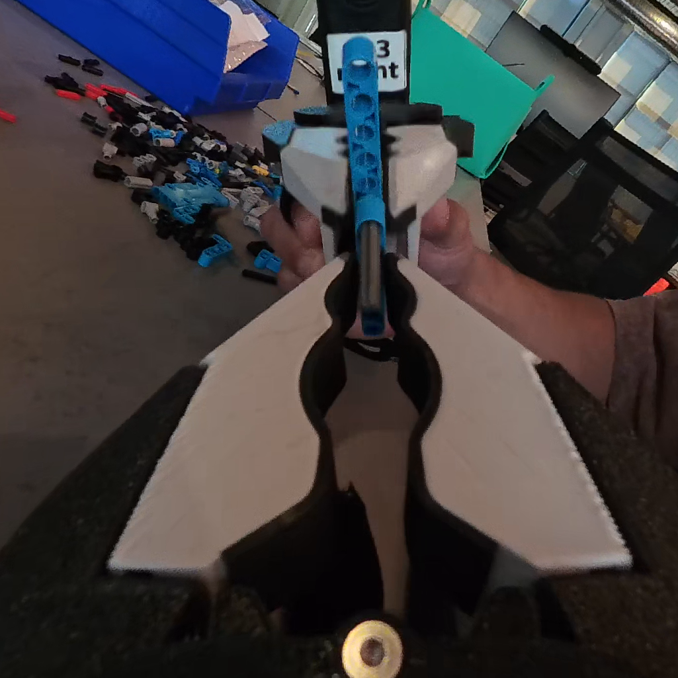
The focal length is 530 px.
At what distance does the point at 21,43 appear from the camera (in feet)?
1.423

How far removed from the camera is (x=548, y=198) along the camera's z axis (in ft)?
4.845

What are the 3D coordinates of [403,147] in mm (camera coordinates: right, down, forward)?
(24, -68, 182)

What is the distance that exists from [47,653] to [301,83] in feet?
3.554

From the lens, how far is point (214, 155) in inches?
18.17

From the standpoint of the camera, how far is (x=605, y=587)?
0.200 ft

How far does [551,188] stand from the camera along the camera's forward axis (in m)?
1.480

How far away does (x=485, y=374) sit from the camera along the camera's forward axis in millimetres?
91

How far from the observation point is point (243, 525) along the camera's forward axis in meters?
0.070

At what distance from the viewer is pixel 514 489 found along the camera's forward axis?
7.2 cm

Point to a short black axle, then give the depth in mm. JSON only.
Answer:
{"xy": [368, 265], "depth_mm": 133}

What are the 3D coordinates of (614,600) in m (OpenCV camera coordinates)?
(0.031, 0.029, 0.060)
